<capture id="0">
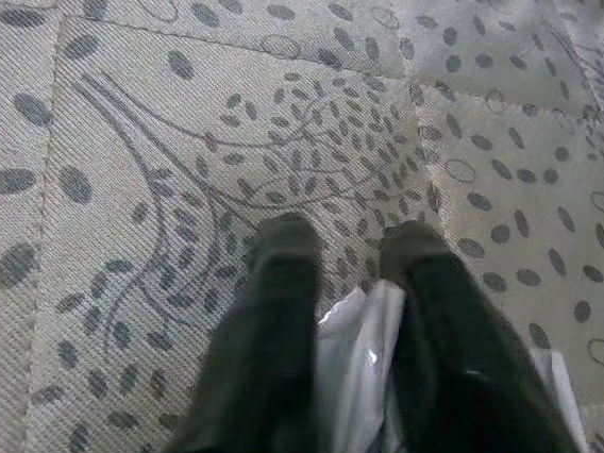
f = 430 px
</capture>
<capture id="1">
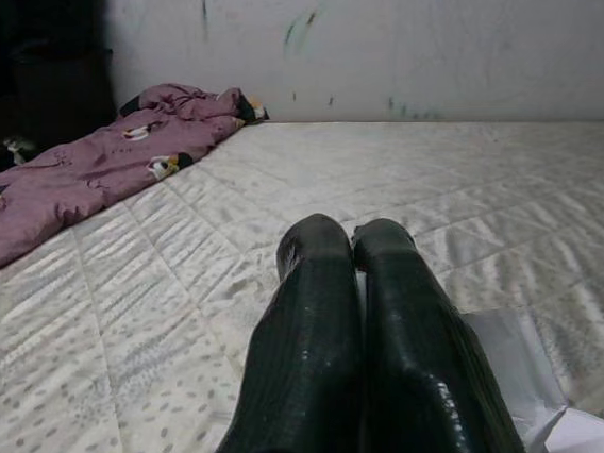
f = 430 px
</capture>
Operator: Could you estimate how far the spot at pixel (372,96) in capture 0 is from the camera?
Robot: Estimated at 125 millimetres.
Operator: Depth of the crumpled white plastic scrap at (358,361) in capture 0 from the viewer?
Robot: 76 millimetres or so.
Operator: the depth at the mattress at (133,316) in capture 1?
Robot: Looks like 497 millimetres.
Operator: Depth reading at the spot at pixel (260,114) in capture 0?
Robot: That's 109 millimetres.
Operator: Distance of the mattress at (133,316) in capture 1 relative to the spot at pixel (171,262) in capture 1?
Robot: Close to 122 millimetres.
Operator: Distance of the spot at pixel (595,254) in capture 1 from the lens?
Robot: That's 541 millimetres.
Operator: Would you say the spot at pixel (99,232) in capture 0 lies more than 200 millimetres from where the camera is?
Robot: nope
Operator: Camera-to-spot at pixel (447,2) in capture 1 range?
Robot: The depth is 1189 millimetres.
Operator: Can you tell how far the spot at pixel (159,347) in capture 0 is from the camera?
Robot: It's about 83 millimetres away.
